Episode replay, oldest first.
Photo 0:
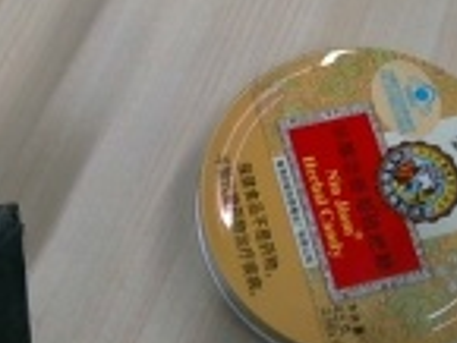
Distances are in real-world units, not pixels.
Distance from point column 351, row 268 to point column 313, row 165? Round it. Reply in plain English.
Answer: 2 cm or so.
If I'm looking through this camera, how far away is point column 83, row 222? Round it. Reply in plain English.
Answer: Roughly 16 cm from the viewpoint.
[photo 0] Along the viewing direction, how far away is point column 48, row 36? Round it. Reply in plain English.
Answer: I'd say 19 cm.
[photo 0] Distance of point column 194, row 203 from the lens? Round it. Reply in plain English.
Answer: The depth is 17 cm.
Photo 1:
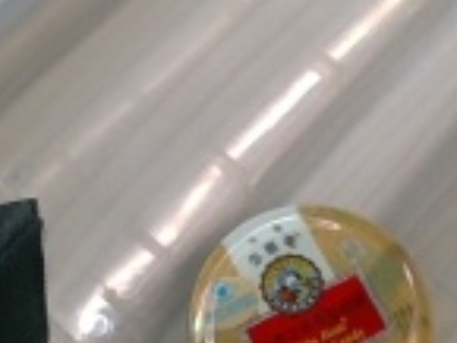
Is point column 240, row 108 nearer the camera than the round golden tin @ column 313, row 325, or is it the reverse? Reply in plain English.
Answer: I'd say the round golden tin @ column 313, row 325.
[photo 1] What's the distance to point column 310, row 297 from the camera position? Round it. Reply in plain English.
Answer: Around 20 cm.
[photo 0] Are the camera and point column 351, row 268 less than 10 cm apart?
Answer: no
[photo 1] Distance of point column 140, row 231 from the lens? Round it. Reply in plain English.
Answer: Its depth is about 24 cm.
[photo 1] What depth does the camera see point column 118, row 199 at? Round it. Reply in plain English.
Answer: Roughly 24 cm from the viewpoint.
